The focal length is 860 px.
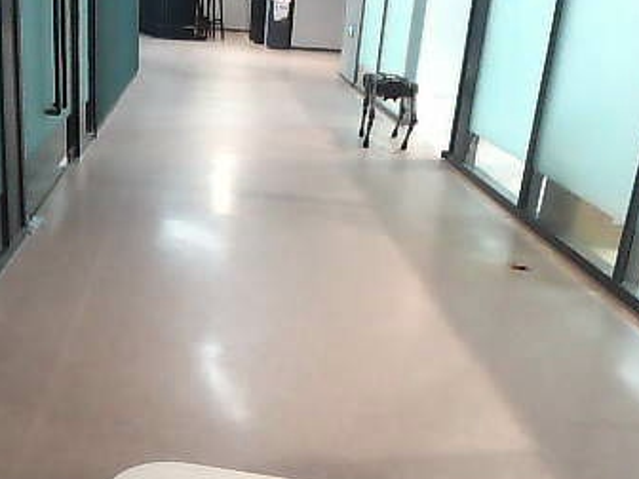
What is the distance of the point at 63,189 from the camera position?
4.070m

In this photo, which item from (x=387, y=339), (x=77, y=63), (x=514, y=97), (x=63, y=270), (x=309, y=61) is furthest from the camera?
(x=309, y=61)

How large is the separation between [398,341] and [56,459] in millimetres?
1192

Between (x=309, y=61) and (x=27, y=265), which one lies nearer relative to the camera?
(x=27, y=265)

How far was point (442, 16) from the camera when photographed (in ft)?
18.160

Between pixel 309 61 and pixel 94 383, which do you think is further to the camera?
pixel 309 61

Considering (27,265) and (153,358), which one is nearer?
(153,358)

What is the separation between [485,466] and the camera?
2.030m

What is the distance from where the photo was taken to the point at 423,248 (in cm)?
366.1

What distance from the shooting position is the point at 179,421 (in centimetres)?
208.7

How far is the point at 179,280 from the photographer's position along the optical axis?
305.0cm

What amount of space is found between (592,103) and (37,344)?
7.775ft

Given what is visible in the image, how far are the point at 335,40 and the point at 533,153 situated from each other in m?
3.133

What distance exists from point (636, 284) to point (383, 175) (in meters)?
1.933

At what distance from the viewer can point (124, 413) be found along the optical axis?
2.102 m

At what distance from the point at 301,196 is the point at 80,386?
2207 millimetres

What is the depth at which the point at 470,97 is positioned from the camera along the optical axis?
5043 mm

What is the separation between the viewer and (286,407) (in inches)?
86.92

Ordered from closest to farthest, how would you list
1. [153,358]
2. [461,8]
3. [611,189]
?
1. [153,358]
2. [611,189]
3. [461,8]

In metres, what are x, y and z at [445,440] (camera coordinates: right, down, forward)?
(0.313, 0.497, 2.134)

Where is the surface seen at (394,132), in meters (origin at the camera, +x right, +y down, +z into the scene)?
(0.506, -0.726, 6.027)

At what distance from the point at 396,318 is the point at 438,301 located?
24.3 cm

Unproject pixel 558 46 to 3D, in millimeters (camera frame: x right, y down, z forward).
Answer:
(1022, -825, 3923)
